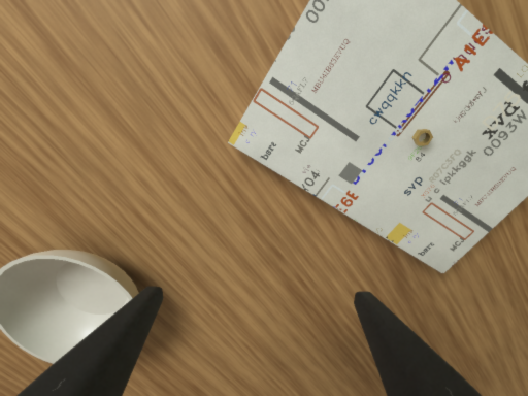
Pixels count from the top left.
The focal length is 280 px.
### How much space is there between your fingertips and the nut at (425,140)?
14.5 centimetres

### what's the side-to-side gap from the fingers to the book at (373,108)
7.1 centimetres to the right

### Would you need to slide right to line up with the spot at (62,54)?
no

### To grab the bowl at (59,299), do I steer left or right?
left

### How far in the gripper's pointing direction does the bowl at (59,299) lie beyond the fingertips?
10.7 centimetres

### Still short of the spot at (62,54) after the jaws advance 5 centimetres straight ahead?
yes

